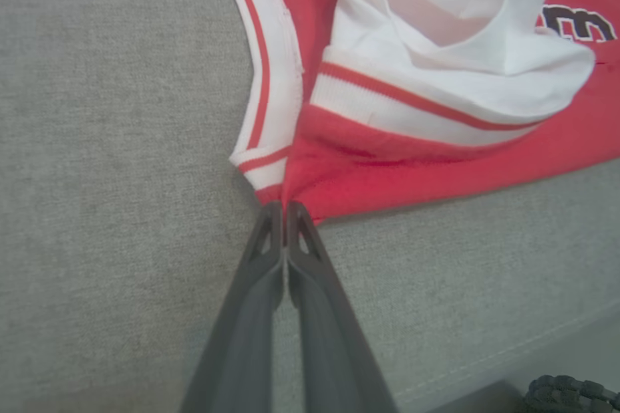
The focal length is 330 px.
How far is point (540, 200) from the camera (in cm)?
18.2
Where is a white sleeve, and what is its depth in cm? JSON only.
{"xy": [443, 71], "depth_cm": 11.3}
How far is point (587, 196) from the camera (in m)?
0.195
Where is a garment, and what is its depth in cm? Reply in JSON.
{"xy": [408, 138], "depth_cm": 11.2}
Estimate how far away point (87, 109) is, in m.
0.125
